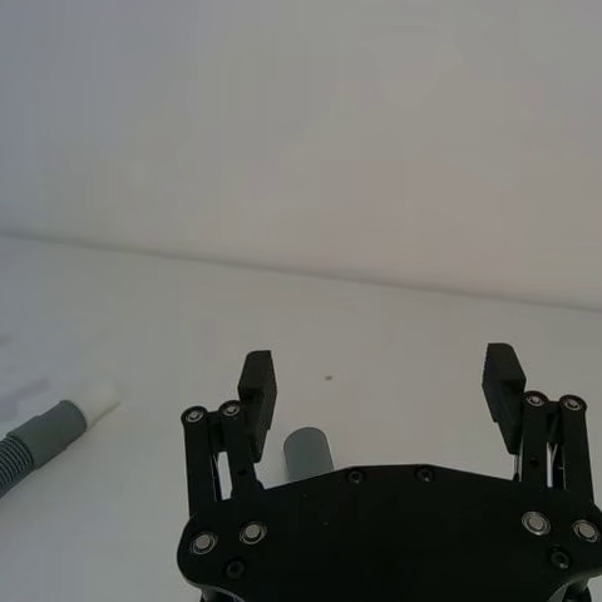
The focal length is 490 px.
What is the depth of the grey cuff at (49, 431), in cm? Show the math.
Real span: about 2.7 cm
Edges: (38, 415), (63, 449)
Span in pixels = sqrt((63 - 38)^2 + (449 - 415)^2) = 42 px
Depth = focal length * real span / span in pixels = 490 * 2.7 / 42 = 31.5 cm
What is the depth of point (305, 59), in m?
0.397
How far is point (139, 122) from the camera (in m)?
0.476
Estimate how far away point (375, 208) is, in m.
0.451
